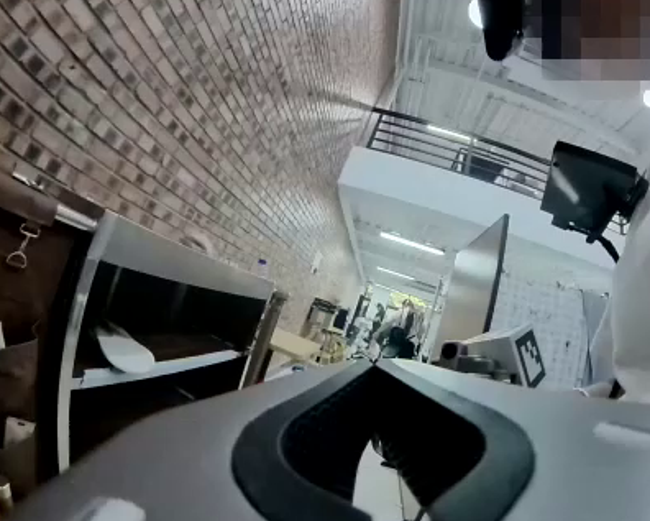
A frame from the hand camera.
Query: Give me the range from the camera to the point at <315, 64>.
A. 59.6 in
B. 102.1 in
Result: A.
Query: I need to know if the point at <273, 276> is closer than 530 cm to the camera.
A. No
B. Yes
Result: B.
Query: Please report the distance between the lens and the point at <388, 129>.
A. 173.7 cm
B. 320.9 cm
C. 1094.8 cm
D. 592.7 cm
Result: B.
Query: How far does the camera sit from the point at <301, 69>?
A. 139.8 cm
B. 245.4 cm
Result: A.
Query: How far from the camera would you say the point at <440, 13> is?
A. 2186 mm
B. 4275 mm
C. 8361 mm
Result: A.
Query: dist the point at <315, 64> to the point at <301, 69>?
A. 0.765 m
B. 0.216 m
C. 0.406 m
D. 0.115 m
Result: B.
